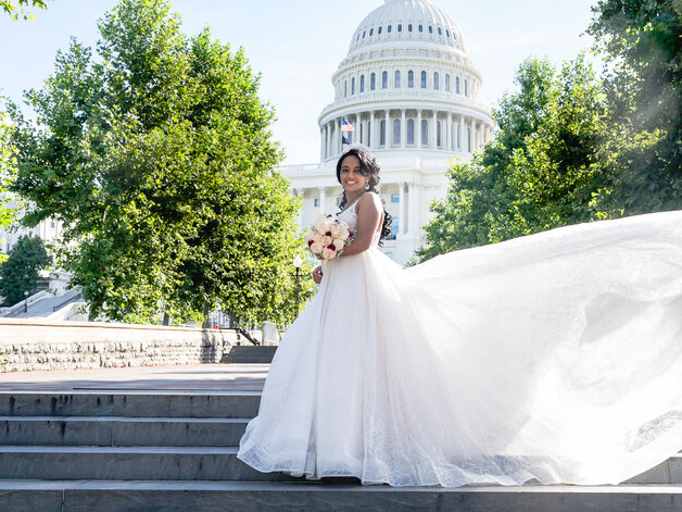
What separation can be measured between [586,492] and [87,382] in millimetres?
6871

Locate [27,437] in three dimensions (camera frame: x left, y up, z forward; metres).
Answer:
(2.33, -1.35, 5.80)

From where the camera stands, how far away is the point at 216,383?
361 inches

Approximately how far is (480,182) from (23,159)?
80.2 ft

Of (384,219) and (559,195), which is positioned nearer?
(384,219)

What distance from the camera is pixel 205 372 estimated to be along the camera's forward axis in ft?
43.0

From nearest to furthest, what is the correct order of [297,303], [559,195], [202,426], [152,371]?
[202,426]
[152,371]
[559,195]
[297,303]

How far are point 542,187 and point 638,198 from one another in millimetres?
7847

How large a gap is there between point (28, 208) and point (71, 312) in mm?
24460

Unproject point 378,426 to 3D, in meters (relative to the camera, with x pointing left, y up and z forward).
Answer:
(-0.22, -0.99, 4.44)

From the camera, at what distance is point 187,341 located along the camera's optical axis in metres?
22.2

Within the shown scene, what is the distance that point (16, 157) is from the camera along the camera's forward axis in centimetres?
2340

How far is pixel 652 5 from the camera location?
1494 cm

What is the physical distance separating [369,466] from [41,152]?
21.3m

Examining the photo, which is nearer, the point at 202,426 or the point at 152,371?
the point at 202,426

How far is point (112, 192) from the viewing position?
22.7 m

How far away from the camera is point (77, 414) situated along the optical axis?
6224 millimetres

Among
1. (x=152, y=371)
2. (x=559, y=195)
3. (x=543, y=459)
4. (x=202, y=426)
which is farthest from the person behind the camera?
(x=559, y=195)

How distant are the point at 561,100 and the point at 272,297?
12.8 meters

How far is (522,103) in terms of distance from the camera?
36.9m

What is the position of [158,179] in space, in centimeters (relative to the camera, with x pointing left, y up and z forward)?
(550, 229, 2330)

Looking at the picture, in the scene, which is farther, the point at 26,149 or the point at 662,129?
the point at 26,149

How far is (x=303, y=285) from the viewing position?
117 feet
